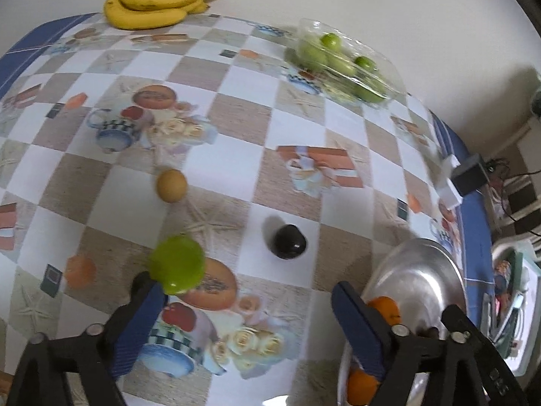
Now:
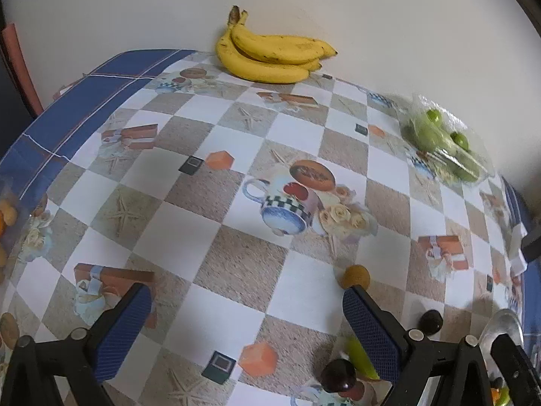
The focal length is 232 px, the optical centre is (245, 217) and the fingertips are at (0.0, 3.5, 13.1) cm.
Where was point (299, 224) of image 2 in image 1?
[127, 140]
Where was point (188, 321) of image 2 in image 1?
[32, 239]
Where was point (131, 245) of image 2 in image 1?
[6, 185]
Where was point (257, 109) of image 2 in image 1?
[123, 52]
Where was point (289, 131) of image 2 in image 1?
[145, 64]
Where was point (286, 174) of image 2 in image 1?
[128, 101]
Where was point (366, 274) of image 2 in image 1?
[182, 180]
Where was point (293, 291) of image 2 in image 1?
[111, 202]
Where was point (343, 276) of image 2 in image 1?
[157, 183]
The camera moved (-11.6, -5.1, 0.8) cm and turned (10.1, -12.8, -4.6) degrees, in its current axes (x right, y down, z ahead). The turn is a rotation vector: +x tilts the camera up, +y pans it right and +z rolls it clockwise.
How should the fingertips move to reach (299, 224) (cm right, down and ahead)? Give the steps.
Match in image 1: (127, 140)
Lens distortion: too large to triangulate
Depth by eye ≈ 22.0 cm
Right of the camera = (x - centre x) × depth / focal length = (299 - 245) × 22.0 / 232 = 5.1 cm
Down from the camera = (y - centre y) × depth / focal length = (224 - 217) × 22.0 / 232 = 0.7 cm
Offset = (right, down, depth) - fingertips = (5.1, 0.7, 22.0) - (0.0, 3.5, 13.1) = (5.1, -2.8, 8.9) cm
Between the fingers? no
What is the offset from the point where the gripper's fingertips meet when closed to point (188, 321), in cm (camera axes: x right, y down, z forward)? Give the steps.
Match in image 1: (32, 239)
Lens distortion: too large to triangulate
Depth by eye ≈ 17.4 cm
Right of the camera ≈ -4.7 cm
Down from the camera ≈ 8.6 cm
Offset = (right, down, depth) - fingertips = (-4.7, 8.6, 17.4) - (0.0, 3.5, 13.1) = (-4.7, 5.1, 4.3) cm
Between the fingers? no
